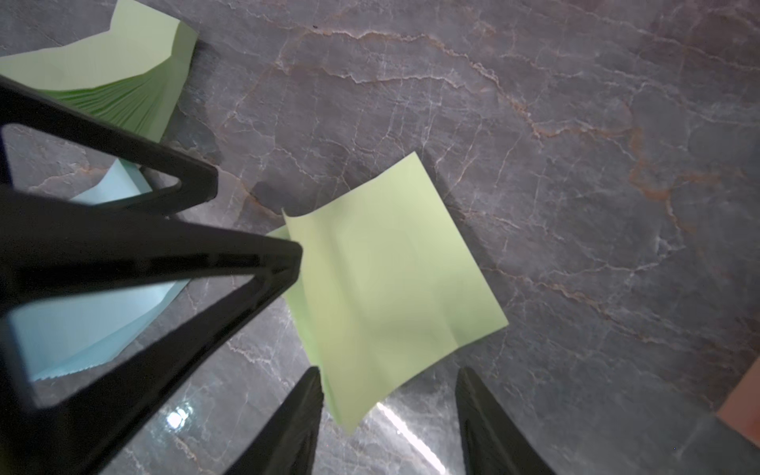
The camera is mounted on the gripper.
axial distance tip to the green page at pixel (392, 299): 3.7 cm.
